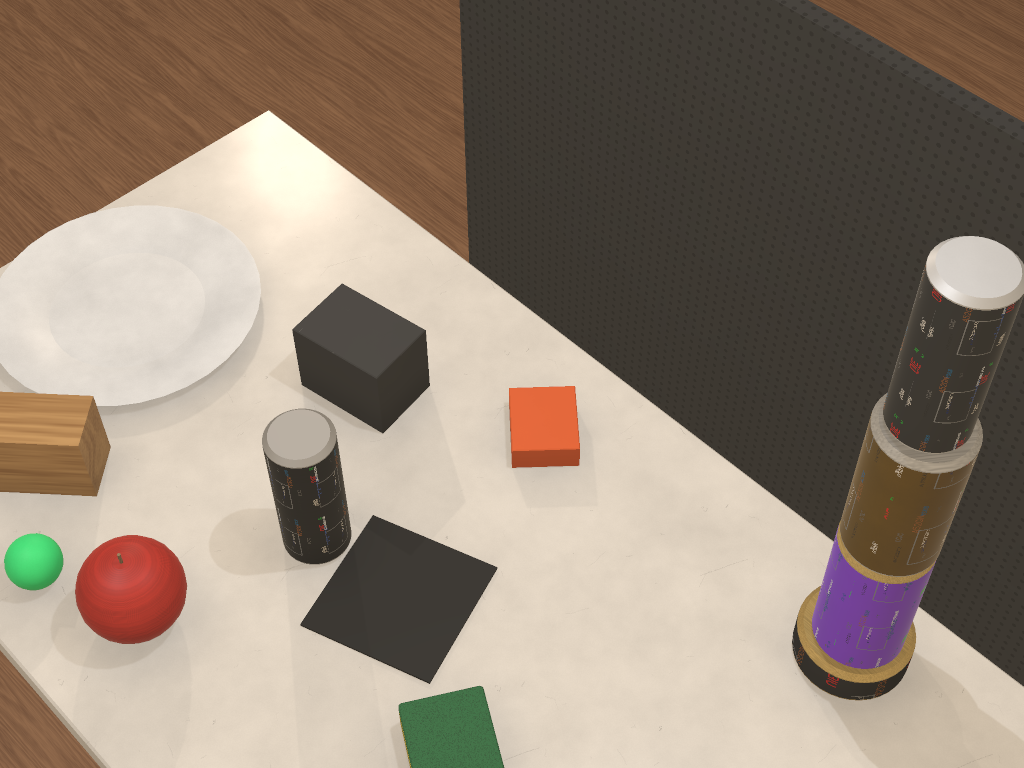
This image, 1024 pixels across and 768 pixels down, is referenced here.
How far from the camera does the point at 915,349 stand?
847 millimetres

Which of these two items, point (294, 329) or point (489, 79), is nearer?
point (294, 329)

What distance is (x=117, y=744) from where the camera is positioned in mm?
1089

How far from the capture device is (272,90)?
266.3 cm

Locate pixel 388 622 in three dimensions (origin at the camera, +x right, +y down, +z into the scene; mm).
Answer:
(-92, 178, 1148)

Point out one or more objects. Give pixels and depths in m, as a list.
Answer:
- ball [33, 561]: 1.140 m

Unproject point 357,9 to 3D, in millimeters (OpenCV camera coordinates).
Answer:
(-281, -682, 2805)

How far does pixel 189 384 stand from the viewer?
4.191 feet

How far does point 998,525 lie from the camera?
57.76 inches

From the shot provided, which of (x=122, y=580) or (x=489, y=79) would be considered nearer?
(x=122, y=580)

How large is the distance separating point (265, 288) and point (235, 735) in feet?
1.416

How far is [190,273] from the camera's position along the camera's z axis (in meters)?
1.371

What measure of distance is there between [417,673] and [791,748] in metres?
0.272

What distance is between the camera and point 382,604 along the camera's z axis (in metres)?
1.158

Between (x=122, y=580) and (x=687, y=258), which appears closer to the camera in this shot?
(x=122, y=580)

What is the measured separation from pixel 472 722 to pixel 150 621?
24.2 centimetres

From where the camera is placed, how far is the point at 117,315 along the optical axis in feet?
4.397

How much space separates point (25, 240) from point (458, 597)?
4.988 feet
